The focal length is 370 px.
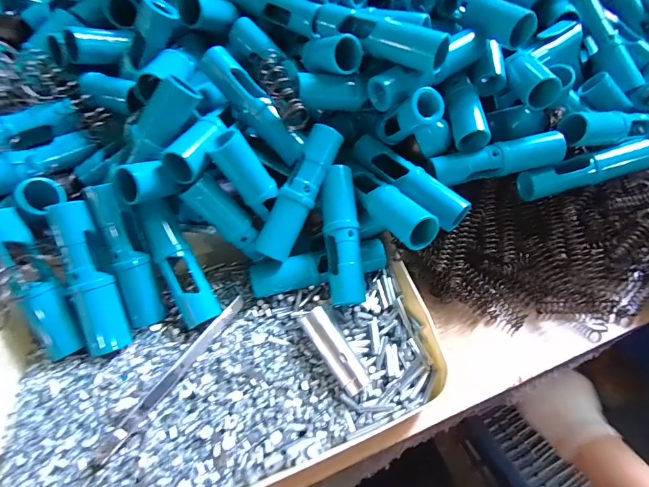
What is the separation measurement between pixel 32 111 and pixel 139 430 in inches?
10.94

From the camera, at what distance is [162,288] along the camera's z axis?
0.316 metres

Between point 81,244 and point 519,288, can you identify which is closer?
point 81,244

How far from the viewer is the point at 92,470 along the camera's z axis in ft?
0.785

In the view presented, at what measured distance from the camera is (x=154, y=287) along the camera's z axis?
31.1 cm

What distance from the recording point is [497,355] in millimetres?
331

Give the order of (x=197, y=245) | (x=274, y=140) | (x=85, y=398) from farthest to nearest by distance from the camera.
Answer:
(x=197, y=245), (x=274, y=140), (x=85, y=398)

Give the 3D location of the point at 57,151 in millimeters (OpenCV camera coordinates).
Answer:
(-233, -80, 319)

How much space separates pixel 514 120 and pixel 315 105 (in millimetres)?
203

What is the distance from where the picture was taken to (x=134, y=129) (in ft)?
0.965

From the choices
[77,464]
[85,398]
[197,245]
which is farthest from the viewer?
[197,245]

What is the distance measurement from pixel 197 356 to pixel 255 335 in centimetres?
4.8

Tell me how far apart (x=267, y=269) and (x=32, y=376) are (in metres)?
0.200

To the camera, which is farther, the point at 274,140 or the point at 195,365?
the point at 274,140

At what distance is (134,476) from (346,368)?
0.155 meters

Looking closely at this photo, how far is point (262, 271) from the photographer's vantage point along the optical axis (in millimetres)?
319

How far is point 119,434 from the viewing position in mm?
242

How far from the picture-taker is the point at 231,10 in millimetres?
366

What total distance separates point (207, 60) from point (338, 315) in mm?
250

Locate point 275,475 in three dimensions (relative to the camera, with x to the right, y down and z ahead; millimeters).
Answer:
(-32, 154, 243)

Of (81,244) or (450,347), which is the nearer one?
(81,244)

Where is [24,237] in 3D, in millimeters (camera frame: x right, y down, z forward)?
(-229, -4, 278)

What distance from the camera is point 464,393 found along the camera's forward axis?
312 millimetres
